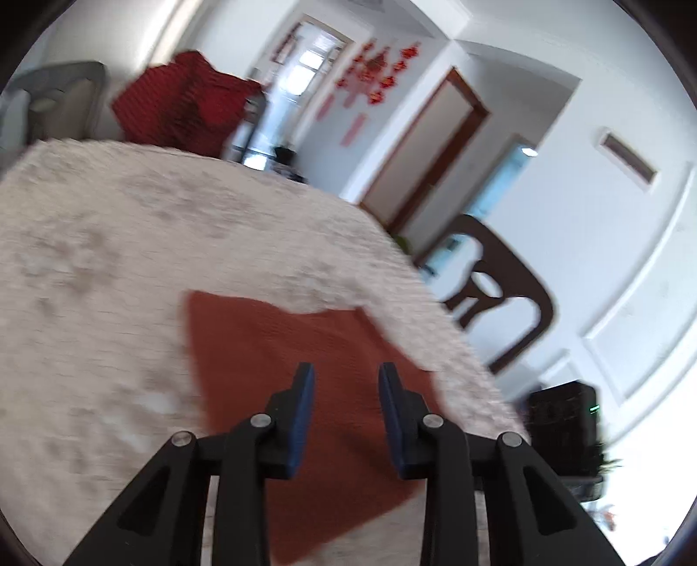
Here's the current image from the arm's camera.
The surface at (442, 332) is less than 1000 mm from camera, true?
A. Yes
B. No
A. Yes
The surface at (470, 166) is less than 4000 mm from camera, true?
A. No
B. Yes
B. Yes
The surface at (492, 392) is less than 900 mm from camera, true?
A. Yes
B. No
A. Yes
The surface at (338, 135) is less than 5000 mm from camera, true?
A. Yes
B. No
A. Yes
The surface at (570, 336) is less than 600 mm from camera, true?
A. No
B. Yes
A. No
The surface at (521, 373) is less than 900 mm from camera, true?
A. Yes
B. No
B. No
